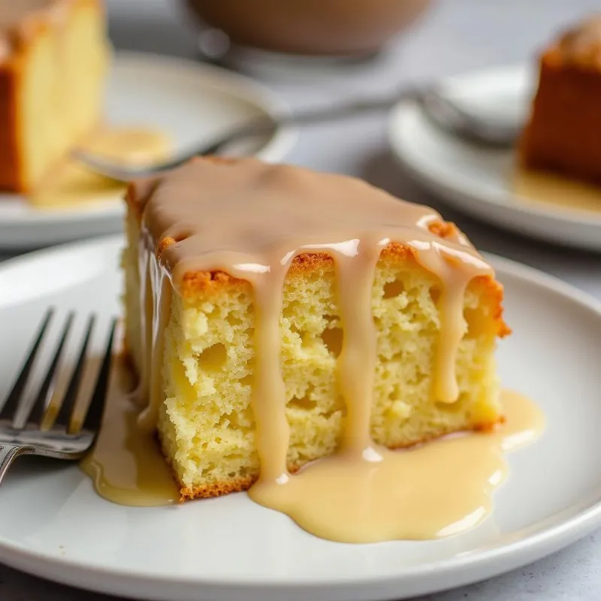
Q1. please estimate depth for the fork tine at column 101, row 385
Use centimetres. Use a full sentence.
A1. The distance from the camera to the fork tine at column 101, row 385 is 35 cm.

